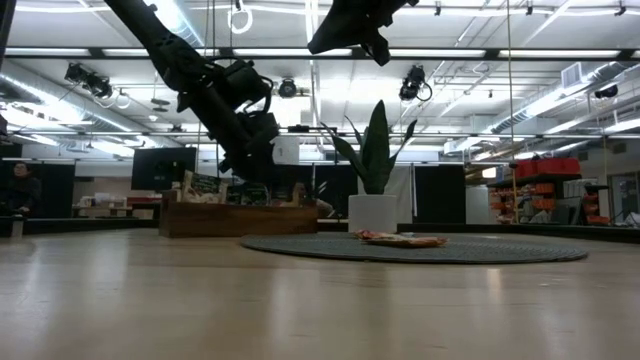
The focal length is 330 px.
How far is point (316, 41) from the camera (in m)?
0.41
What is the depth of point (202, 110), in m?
0.54
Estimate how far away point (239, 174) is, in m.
0.60
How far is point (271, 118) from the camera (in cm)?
59.7
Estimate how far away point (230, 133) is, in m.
0.55
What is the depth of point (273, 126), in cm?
51.7
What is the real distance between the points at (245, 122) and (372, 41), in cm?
24.9
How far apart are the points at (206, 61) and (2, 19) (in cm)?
24.5
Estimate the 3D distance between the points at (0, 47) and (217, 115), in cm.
27.6
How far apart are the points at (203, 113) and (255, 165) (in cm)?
12.1
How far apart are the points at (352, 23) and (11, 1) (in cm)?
44.3
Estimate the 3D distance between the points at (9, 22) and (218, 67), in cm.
26.7
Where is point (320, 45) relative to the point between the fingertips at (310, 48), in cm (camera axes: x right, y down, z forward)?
1.3, -0.1, -0.7
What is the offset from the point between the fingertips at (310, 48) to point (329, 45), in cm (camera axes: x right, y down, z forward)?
2.4, -0.2, -0.5
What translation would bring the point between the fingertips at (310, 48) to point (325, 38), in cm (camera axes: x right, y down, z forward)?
1.9, -0.6, -1.6
